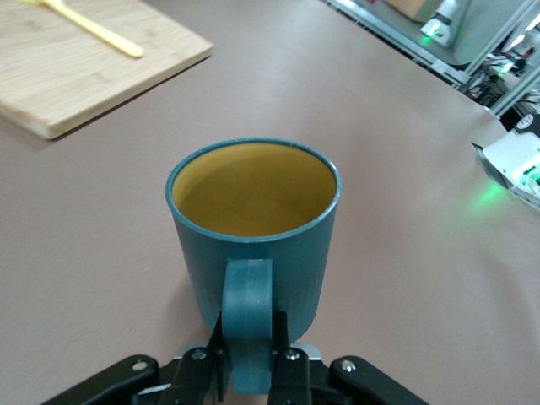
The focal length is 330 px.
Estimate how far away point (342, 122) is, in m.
0.581
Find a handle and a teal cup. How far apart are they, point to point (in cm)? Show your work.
Handle: pixel (246, 311), depth ~ 11.9 cm
Teal cup: pixel (251, 202), depth ~ 19.9 cm
Gap across the image ~ 4.1 cm
Depth gap = 19.9 - 11.9 = 8.0 cm
Total distance = sqrt(gap across the image**2 + depth gap**2) = sqrt(4.1**2 + 8.0**2) = 9.0 cm
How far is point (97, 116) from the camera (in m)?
0.320
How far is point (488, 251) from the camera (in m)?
0.499
